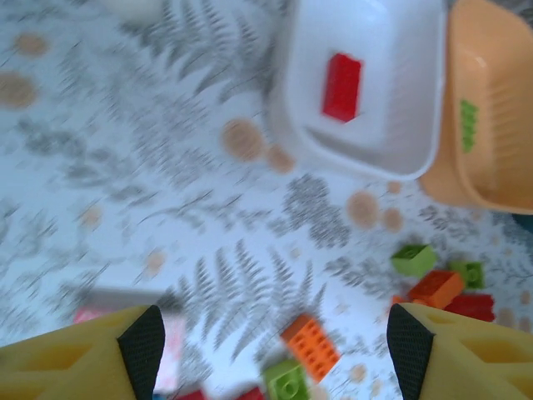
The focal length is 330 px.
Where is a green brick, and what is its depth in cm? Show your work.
Pixel: (470, 271)
Edge pixels: (466, 262), (466, 287)
Size in pixels = 287 - 262 = 25 px
Actual size ≈ 2.9 cm
Depth = focal length × actual size / size in pixels = 330 × 2.9 / 25 = 38.3 cm
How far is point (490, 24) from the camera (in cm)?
39.3
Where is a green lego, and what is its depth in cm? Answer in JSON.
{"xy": [284, 378], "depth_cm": 26.8}
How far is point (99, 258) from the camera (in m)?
0.241
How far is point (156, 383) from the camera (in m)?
0.222
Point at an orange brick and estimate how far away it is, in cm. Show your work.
Pixel: (306, 339)
Edge pixels: (293, 323), (330, 370)
Size in pixels = √((330 - 293)² + (370 - 323)²) = 60 px
Actual size ≈ 5.1 cm
Depth = focal length × actual size / size in pixels = 330 × 5.1 / 60 = 28.0 cm
